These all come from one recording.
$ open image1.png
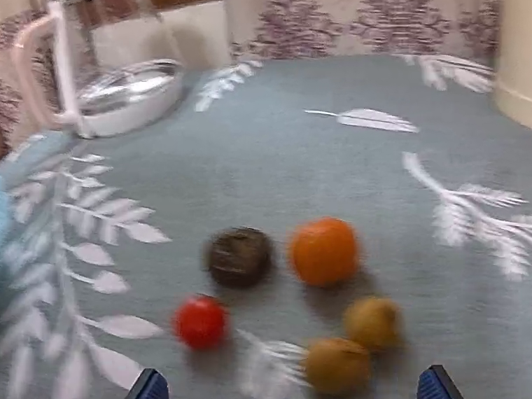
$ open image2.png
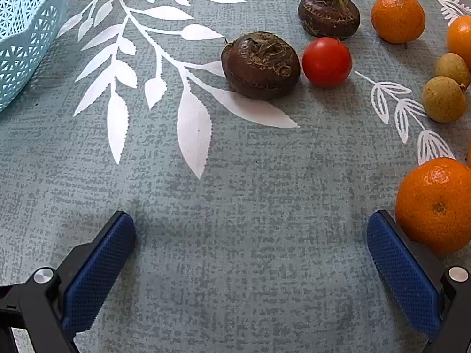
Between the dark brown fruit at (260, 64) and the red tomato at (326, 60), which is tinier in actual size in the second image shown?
red tomato
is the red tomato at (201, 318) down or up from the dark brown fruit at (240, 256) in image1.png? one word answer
down
